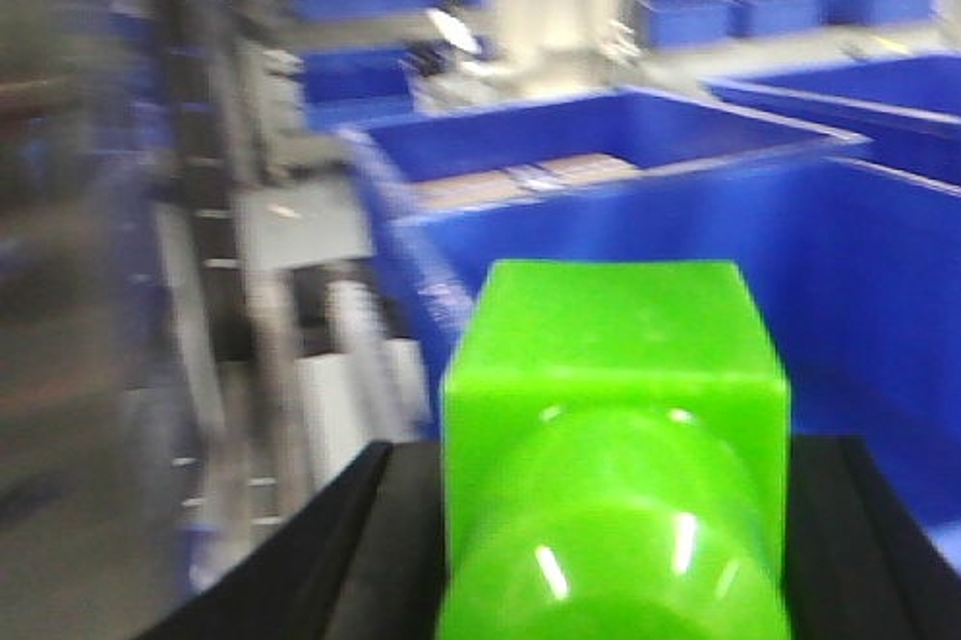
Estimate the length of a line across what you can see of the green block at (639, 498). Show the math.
Physical size: about 3.2 cm
Edge pixels: (447, 498), (784, 498)
Size in the image = 784 - 447 = 337 px
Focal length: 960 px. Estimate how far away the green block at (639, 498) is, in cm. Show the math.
Distance from the camera = focal length * physical size / size in the image = 960 * 3.2 / 337 = 9.1 cm
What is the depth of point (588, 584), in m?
0.08
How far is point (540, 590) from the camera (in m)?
0.08
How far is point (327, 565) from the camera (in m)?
0.09
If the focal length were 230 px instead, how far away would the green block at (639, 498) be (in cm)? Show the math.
Distance from the camera = focal length * physical size / size in the image = 230 * 3.2 / 337 = 2.2 cm
